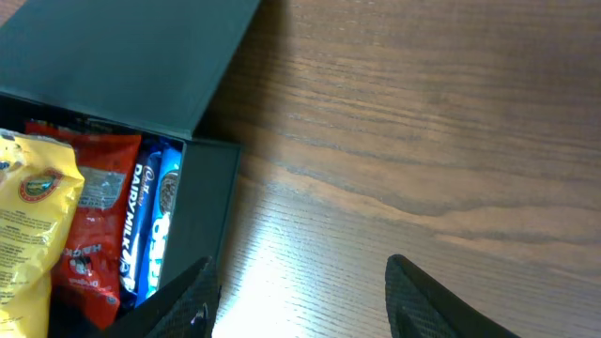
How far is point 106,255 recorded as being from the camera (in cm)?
24.6

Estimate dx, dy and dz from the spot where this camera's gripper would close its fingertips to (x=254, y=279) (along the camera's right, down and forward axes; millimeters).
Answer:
(-37, 62, 169)

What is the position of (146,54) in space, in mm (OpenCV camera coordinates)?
(-108, -80, 215)

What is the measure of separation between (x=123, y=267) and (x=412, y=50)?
29.0cm

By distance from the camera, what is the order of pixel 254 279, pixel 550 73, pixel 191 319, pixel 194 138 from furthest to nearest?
pixel 254 279 > pixel 550 73 > pixel 194 138 > pixel 191 319

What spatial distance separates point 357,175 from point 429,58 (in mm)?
103

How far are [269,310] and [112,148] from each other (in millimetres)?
189

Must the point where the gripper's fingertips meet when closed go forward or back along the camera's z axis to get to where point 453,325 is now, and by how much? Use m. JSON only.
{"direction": "back", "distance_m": 0.038}

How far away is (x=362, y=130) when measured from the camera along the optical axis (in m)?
0.240

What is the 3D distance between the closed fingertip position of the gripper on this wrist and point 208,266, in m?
0.027

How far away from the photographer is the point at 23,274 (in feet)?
0.671

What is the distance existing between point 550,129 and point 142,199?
1.012 ft

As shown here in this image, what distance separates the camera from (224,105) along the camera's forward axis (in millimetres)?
265

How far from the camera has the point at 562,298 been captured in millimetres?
212

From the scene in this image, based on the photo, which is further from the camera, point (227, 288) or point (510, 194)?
point (227, 288)

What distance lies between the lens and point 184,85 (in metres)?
0.199

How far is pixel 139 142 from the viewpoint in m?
0.246

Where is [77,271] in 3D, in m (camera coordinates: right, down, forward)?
(-0.174, 0.083, 0.239)

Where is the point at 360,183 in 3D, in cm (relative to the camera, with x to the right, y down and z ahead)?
(4.9, 1.3, 24.2)

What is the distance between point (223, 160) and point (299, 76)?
3.61 inches

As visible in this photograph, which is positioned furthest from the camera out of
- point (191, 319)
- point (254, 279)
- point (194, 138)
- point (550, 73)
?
point (254, 279)

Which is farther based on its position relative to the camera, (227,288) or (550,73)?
(227,288)

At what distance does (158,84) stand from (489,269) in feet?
0.882

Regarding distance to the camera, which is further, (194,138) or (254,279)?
(254,279)

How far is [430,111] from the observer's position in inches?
9.00

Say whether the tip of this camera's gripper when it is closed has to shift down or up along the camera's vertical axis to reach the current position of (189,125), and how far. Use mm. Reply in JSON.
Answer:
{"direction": "up", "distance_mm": 60}

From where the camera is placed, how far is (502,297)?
0.221 m
